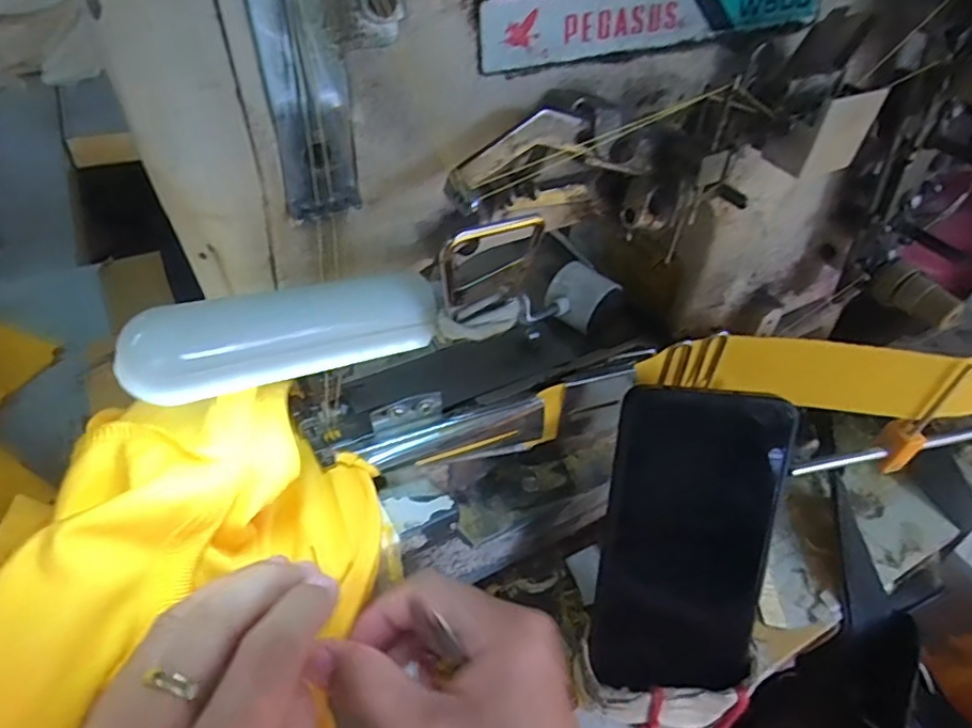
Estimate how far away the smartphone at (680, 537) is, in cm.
30.3
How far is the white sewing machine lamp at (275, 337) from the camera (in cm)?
17.0
